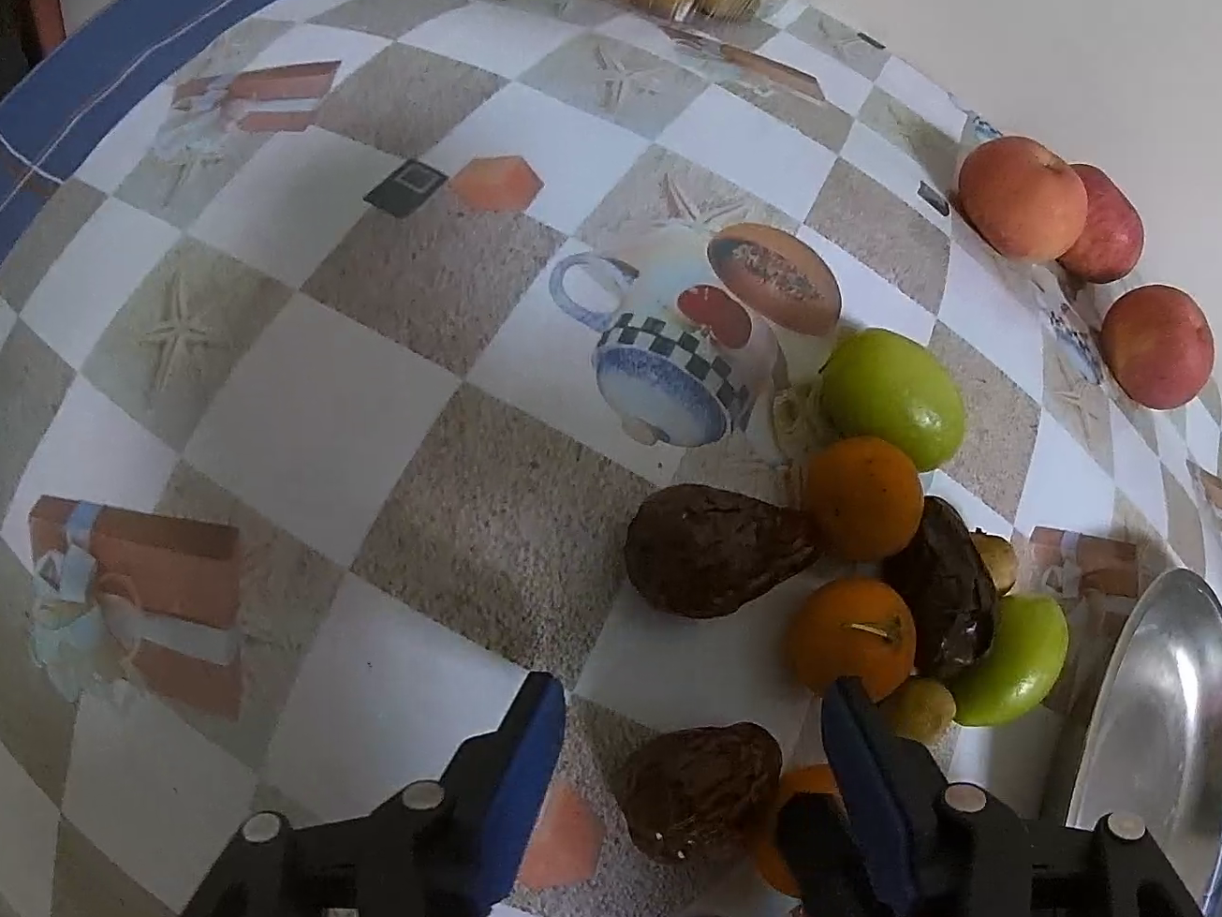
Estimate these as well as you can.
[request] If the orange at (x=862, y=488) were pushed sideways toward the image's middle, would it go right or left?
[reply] Left
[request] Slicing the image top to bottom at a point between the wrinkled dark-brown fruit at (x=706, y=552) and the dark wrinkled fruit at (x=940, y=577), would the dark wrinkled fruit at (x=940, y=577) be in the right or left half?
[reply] Right
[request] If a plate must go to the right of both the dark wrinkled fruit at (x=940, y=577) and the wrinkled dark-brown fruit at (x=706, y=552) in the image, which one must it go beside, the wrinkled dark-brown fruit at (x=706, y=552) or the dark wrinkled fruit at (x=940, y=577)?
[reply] The dark wrinkled fruit
